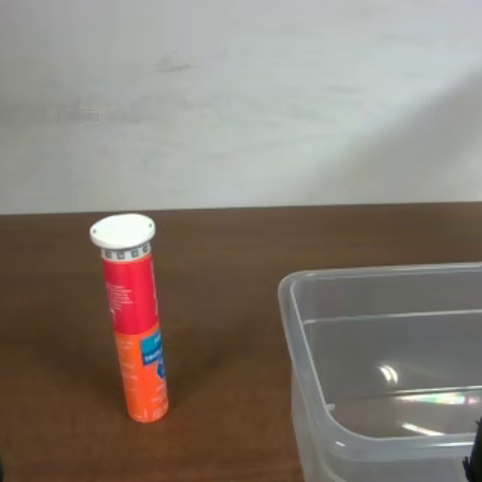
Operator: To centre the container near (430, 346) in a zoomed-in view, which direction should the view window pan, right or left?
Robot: Right.
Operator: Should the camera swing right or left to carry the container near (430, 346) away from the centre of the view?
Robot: Left.
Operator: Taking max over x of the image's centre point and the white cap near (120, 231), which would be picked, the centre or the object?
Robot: The centre.
